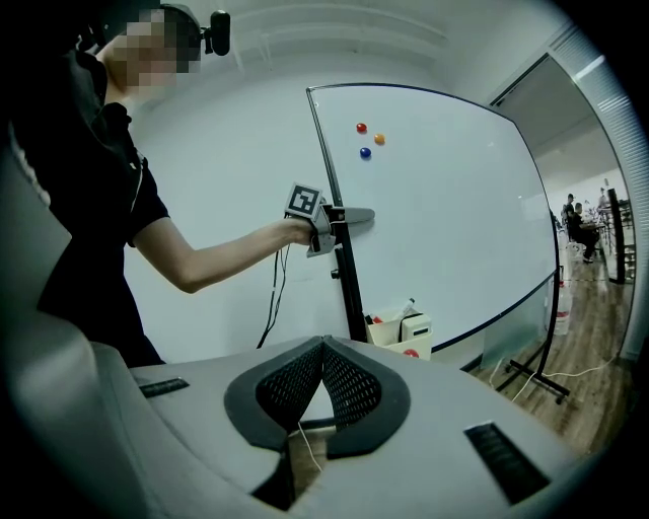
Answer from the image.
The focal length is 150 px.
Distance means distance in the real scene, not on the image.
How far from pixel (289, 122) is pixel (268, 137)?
Around 17.2 cm, point to point.

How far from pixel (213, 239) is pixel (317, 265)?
Around 59.8 cm, point to point.

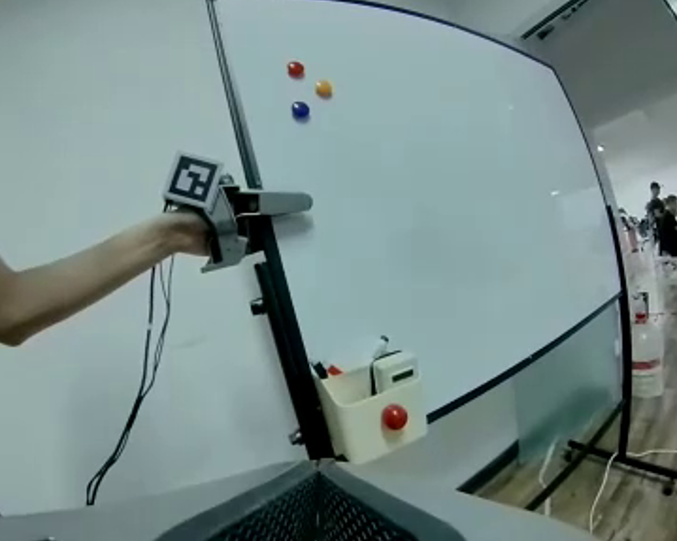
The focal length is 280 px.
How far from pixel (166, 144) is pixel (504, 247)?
Around 96.2 cm, point to point.

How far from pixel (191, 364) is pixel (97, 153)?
Around 70.9 cm, point to point.

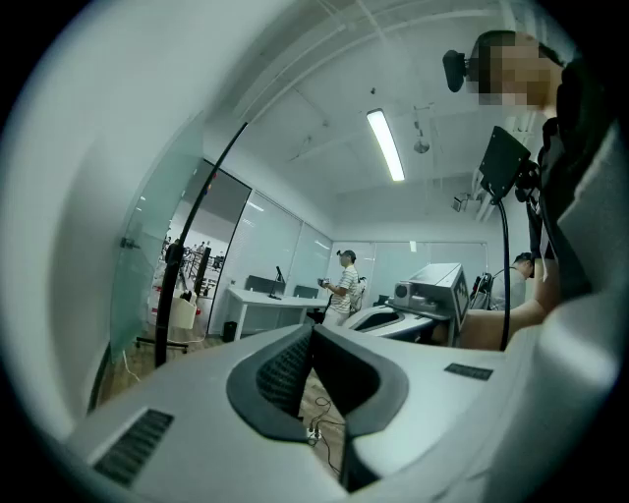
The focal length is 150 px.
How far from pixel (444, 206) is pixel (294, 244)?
Around 332.0 cm, point to point.

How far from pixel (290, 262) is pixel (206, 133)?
Around 259.0 cm, point to point.

